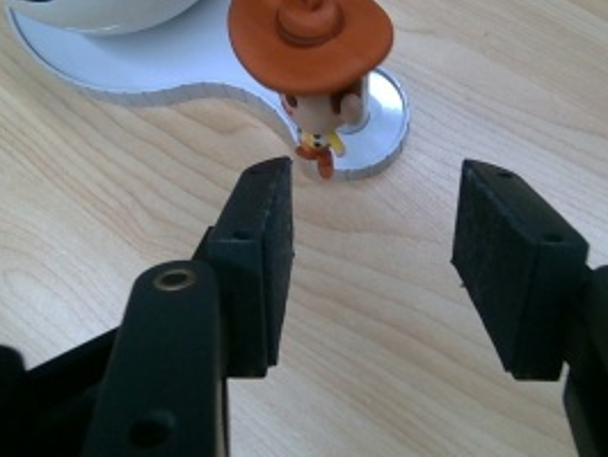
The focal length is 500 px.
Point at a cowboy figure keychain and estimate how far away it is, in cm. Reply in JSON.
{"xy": [309, 28], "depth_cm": 12.5}
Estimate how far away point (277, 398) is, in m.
0.219
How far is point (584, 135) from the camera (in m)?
0.245
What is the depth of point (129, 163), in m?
0.252
